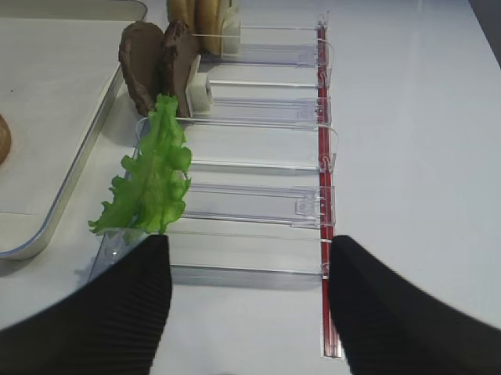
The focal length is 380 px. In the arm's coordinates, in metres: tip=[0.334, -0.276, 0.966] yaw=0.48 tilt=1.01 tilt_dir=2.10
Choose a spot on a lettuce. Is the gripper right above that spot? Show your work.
Lettuce: at (149, 183)
Where the gripper would land: (268, 373)
Error right in the picture: about -0.076 m
Error up in the picture: about 0.104 m
Picture right, in the arm's axes = (cos(yaw), sin(yaw)) = (cos(0.48), sin(0.48)) = (0.887, 0.462)
Picture up, in the arm's axes = (-sin(yaw), cos(yaw)) = (-0.462, 0.887)
Move = error right * picture right + error up * picture up = -0.076 * (0.887, 0.462) + 0.104 * (-0.462, 0.887) = (-0.115, 0.057) m
Goal = tip + move = (0.334, -0.276) + (-0.115, 0.057) = (0.219, -0.219) m
Distance to move = sqrt((-0.115)^2 + 0.057^2) = 0.128 m
Lined up (within 0.02 m)? 0.128 >= 0.02, so no
